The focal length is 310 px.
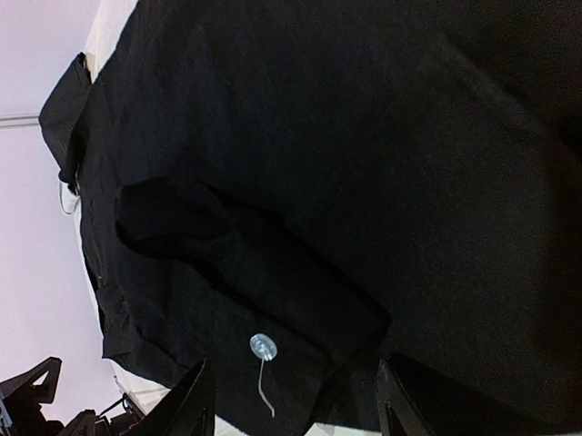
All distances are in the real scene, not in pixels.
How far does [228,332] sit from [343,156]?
3.17 inches

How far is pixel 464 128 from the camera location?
7.0 centimetres

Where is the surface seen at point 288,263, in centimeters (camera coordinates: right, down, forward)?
(-0.1, 1.6, 10.8)

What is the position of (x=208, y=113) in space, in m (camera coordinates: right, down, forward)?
(-0.042, -0.052, 0.148)

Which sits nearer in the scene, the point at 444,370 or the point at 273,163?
the point at 444,370

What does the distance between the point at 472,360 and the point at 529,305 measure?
0.025 meters

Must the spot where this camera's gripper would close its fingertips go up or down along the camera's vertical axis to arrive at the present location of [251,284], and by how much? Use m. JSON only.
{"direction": "up", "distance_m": 0.028}

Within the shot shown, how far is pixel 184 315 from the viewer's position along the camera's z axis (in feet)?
0.421

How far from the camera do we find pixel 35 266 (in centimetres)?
57.9

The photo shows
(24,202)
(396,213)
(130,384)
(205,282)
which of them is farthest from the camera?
(24,202)

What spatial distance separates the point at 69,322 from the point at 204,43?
0.779 meters

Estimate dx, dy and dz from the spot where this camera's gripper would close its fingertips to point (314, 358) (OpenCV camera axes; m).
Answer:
(0.006, -0.004, 0.005)

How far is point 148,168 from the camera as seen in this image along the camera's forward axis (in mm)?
212

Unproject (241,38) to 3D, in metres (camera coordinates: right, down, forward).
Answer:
(-0.023, -0.081, 0.123)

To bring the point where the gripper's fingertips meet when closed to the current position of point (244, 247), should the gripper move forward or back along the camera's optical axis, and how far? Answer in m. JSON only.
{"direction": "forward", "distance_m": 0.021}

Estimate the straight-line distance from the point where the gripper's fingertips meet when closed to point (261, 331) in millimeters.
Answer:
23

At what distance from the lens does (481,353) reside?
2.87 inches

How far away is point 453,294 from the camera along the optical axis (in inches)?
3.08

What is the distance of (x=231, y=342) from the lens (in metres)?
0.117

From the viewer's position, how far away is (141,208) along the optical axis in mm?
131

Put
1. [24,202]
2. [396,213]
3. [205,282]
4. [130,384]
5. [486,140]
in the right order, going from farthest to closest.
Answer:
[24,202], [130,384], [205,282], [396,213], [486,140]

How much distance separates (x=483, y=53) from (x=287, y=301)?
3.78 inches

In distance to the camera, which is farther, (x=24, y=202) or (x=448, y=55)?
(x=24, y=202)

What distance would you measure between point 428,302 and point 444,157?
0.138 feet

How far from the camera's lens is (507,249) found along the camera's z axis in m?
0.066

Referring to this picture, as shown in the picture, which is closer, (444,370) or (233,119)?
(444,370)

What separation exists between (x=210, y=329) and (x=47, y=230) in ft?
2.527
